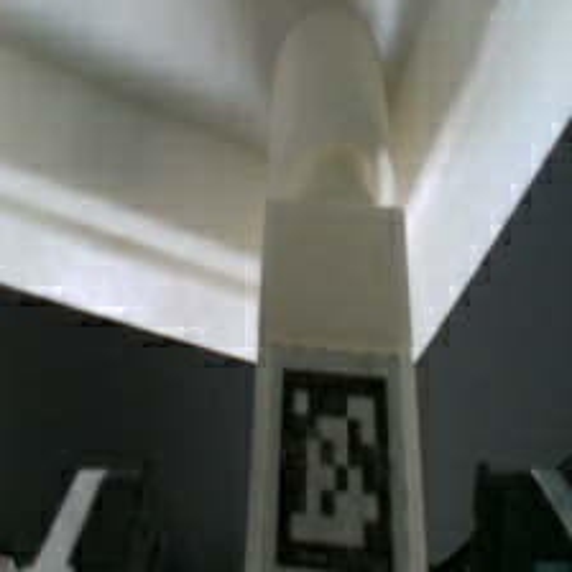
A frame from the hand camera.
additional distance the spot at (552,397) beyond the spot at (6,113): 100 millimeters
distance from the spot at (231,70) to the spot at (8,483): 259 millimeters
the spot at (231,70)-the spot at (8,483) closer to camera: The spot at (231,70)
